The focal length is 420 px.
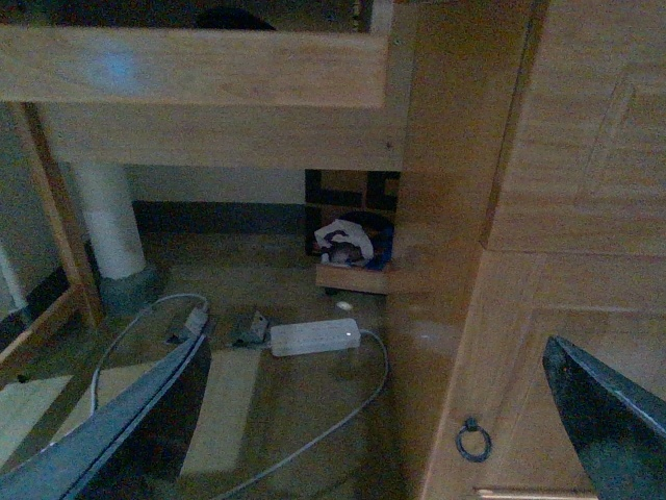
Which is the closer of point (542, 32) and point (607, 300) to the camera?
point (542, 32)

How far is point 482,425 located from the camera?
1.572 ft

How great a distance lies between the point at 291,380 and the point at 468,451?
0.440 metres

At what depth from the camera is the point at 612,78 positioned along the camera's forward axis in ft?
0.963

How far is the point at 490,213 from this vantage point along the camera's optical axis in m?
0.354

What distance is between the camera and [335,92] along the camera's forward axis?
29.6 centimetres

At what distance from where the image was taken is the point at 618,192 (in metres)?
0.340

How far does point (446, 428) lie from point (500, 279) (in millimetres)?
209

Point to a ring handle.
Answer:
(470, 441)

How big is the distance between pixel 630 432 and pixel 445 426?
1.469ft

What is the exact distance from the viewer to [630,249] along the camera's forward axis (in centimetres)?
37.1

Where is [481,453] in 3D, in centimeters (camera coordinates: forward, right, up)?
(50.2, 18.0, -24.2)

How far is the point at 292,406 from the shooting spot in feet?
2.689

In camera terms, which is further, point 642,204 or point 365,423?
point 365,423

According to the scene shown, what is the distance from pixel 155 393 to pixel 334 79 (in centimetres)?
26.4

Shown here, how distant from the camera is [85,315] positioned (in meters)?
0.912

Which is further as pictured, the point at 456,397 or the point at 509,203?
the point at 456,397

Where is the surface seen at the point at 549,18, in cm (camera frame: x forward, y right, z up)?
(27.3, 14.4, 15.8)
